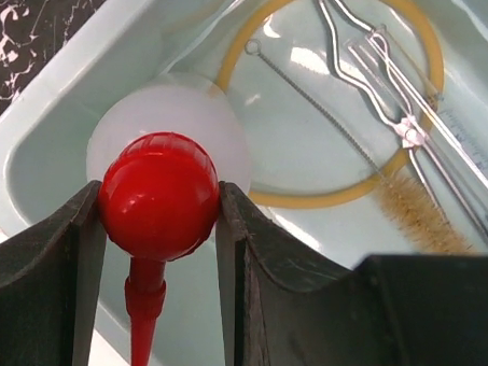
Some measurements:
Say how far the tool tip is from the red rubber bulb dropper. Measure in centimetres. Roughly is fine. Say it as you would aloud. three centimetres
